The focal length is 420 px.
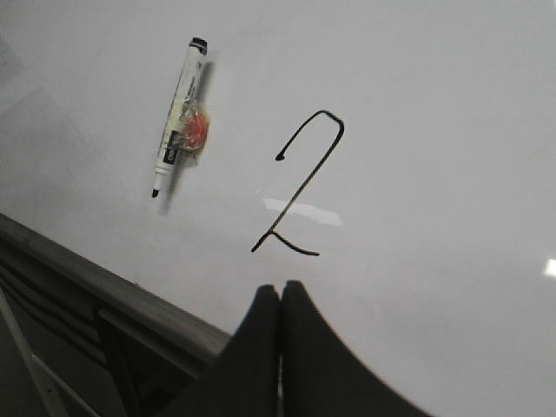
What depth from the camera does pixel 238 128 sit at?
343mm

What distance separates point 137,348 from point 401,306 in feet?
0.908

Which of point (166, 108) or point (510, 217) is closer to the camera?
point (510, 217)

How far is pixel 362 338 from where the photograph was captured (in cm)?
25.3

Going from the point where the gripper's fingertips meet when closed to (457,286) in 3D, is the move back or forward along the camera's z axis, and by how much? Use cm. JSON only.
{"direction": "forward", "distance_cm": 11.1}

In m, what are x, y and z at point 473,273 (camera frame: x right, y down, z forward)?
(0.101, 0.039, 0.225)

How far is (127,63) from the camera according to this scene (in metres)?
0.456

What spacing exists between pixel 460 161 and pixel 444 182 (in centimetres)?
1.4

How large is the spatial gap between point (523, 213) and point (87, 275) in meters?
0.378

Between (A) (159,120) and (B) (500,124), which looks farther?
(A) (159,120)

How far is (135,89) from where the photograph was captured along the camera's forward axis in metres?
0.438

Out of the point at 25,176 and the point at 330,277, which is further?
the point at 25,176

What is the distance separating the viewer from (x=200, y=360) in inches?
12.76

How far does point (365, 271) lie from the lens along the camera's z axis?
25.9cm

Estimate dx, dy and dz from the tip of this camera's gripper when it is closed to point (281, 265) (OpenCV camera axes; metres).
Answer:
(0.000, 0.014, 0.177)

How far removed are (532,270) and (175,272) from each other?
25.5 centimetres

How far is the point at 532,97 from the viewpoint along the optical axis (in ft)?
0.739

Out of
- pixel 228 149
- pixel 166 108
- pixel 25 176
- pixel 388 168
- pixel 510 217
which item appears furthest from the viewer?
pixel 25 176

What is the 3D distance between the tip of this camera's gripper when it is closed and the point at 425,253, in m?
0.148

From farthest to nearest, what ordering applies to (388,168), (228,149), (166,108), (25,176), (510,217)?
(25,176), (166,108), (228,149), (388,168), (510,217)

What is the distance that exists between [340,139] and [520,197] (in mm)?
114

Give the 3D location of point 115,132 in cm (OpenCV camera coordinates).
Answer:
(-17.3, -7.0, 44.6)

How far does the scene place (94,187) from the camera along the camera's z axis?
1.475 feet

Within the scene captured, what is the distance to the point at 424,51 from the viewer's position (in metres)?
0.264

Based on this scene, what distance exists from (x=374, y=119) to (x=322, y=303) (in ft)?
0.403

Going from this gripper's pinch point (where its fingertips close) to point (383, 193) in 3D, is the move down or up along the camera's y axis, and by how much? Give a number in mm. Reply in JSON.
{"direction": "up", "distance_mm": 36}

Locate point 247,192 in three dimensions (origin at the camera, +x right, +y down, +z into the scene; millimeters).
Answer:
(-26, -5, 324)
